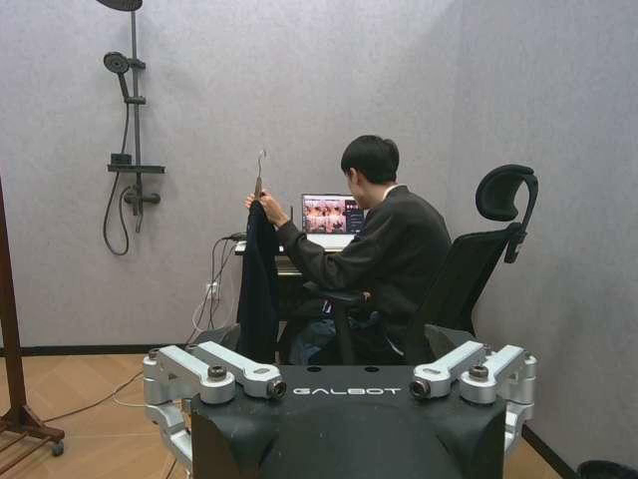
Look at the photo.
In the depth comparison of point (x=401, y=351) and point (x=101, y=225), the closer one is point (x=401, y=351).
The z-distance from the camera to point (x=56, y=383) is 2.01 m.
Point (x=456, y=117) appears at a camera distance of 2.28 m.
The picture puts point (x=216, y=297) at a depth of 2.34 m.
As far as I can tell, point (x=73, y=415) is 1.77 m from the camera.
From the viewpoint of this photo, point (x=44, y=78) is 2.07 m away.
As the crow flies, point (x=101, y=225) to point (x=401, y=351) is 1.82 m.
